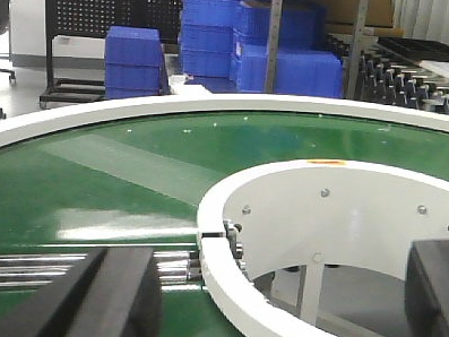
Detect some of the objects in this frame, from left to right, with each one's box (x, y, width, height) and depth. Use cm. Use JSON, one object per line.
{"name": "blue plastic bin", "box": [104, 26, 60, 41], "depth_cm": 363.5}
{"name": "blue plastic bin", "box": [180, 49, 52, 29], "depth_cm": 358.4}
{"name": "blue plastic bin", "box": [180, 24, 53, 28], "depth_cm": 353.3}
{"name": "blue plastic bin", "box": [234, 0, 89, 49], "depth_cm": 322.6}
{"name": "blue plastic bin", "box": [236, 45, 107, 53], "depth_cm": 254.8}

